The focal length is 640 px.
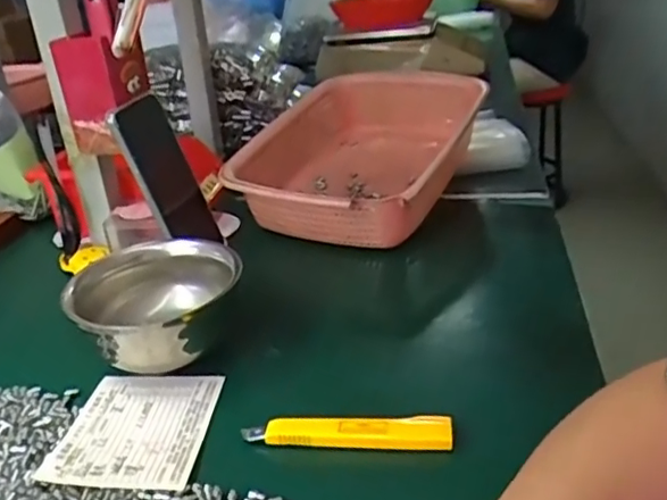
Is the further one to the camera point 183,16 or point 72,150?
point 183,16

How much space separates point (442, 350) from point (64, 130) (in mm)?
388

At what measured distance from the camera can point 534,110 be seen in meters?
2.690

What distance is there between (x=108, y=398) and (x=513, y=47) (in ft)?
6.191

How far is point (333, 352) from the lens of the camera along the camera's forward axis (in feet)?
1.591

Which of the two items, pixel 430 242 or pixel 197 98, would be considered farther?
pixel 197 98

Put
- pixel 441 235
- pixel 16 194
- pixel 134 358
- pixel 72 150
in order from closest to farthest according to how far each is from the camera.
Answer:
pixel 134 358 < pixel 72 150 < pixel 441 235 < pixel 16 194

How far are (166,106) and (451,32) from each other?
0.598m

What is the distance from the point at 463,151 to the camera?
73.8 centimetres

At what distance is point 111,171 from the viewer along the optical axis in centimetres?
60.7

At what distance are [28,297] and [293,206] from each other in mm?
344

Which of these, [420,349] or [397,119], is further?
[397,119]

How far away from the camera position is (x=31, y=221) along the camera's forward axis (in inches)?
28.71

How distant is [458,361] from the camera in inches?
17.87

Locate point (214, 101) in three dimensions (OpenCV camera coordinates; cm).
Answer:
(-16.4, -20.4, 88.2)

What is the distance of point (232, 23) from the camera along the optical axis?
4.761ft

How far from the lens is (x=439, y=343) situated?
0.464 metres

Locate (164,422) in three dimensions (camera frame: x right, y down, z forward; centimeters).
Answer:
(-11.1, 11.3, 42.1)

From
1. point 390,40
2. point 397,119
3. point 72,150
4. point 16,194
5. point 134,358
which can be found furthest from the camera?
point 390,40

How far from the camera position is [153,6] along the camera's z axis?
153.9cm

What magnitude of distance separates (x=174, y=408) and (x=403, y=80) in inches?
20.81

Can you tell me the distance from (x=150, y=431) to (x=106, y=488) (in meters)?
0.051

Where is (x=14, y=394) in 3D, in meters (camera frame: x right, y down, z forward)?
(-0.227, 0.103, 0.455)
